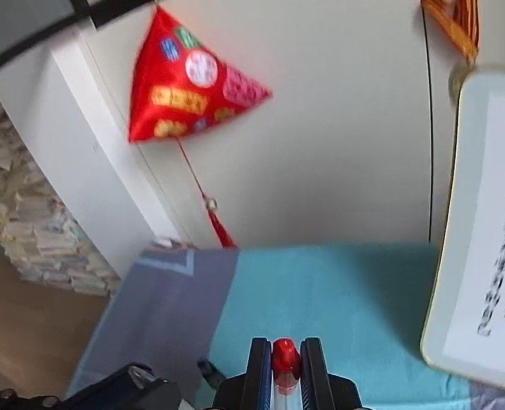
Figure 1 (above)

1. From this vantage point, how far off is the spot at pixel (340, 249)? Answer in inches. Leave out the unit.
15.8
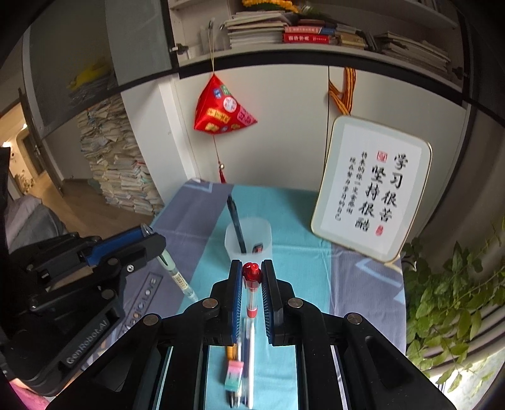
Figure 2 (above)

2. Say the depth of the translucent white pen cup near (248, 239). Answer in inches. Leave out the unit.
12.2
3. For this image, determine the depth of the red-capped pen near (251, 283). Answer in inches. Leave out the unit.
4.6
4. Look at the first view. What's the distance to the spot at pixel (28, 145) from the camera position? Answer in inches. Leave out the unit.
26.4
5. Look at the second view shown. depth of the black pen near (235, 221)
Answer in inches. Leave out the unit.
11.6
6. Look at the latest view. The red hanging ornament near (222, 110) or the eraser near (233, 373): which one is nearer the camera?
eraser
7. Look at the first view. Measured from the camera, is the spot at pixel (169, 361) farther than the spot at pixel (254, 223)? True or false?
false
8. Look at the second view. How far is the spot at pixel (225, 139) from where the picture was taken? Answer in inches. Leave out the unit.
26.4
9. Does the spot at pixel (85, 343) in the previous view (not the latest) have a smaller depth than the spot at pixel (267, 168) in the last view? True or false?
false
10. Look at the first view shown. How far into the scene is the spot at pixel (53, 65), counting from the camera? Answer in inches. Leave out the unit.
20.1
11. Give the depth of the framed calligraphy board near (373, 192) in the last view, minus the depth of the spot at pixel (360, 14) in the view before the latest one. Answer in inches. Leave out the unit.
-4.2
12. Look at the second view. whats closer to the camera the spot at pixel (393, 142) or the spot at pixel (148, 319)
spot at pixel (148, 319)
